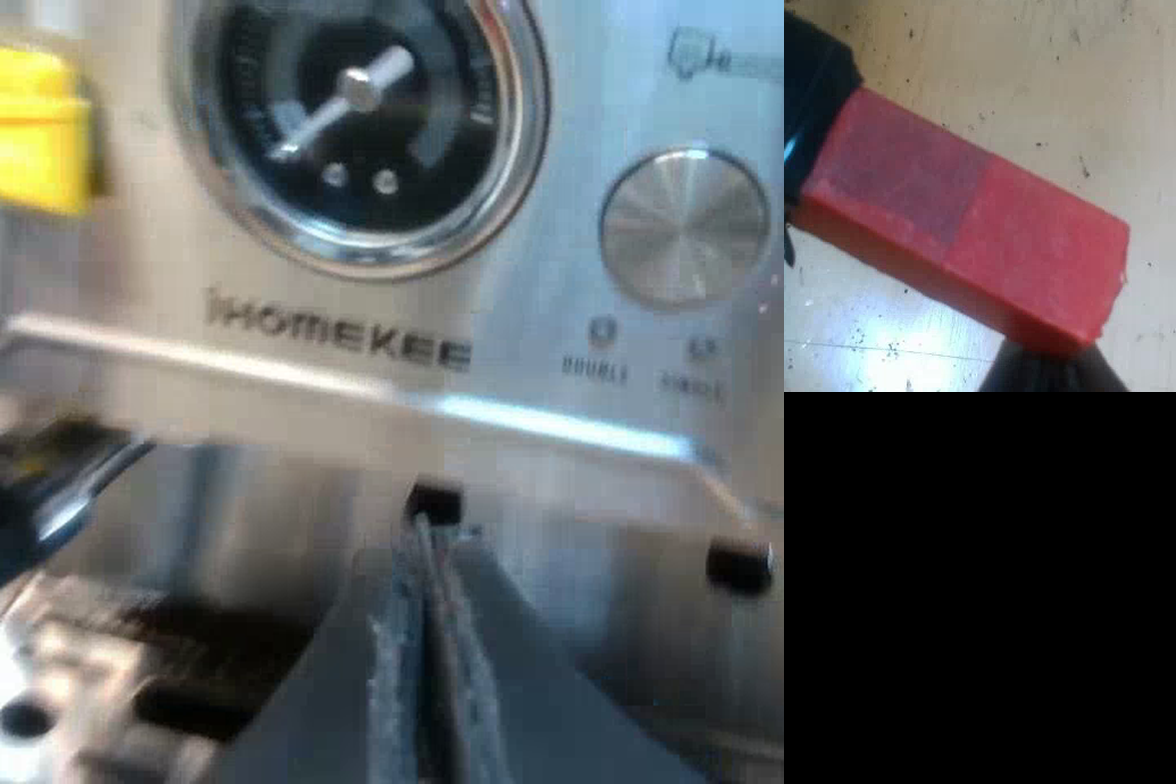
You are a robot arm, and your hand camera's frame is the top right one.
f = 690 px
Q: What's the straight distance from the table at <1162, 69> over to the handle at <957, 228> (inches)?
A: approx 12 inches
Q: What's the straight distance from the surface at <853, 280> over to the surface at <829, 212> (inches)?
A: approx 8 inches
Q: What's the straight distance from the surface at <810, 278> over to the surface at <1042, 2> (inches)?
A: approx 7 inches
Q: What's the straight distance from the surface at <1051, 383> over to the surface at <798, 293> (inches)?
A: approx 8 inches
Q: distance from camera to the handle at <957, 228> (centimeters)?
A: Roughly 9 centimeters from the viewpoint.
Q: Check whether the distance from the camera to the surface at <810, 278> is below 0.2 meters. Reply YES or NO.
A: NO.
